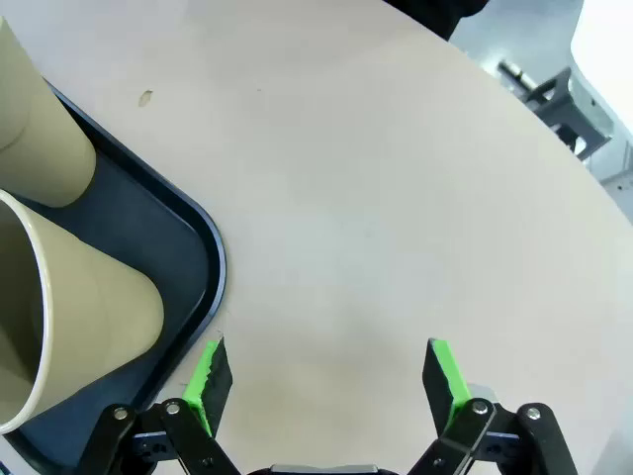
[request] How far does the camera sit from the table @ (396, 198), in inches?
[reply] 10.6 inches
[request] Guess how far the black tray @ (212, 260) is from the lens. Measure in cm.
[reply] 24.0 centimetres
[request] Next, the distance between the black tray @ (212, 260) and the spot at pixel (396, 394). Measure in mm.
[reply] 165 millimetres
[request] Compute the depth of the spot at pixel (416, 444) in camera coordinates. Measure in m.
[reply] 0.241 metres
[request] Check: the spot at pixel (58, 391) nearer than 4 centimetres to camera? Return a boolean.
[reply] False
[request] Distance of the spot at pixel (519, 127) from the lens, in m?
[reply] 0.303 metres
